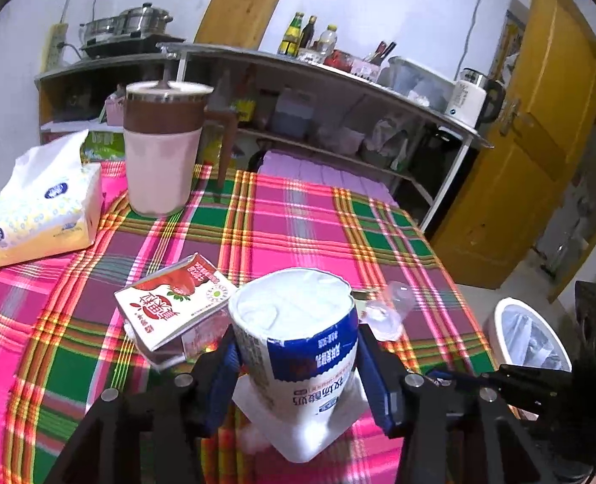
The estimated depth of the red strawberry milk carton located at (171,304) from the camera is 14.3 cm.
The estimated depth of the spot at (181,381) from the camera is 6.9 cm.
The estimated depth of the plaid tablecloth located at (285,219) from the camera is 31.5 cm.
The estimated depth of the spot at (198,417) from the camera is 5.9 cm.
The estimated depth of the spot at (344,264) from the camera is 27.5 cm.
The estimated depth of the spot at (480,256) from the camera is 115.0 cm.
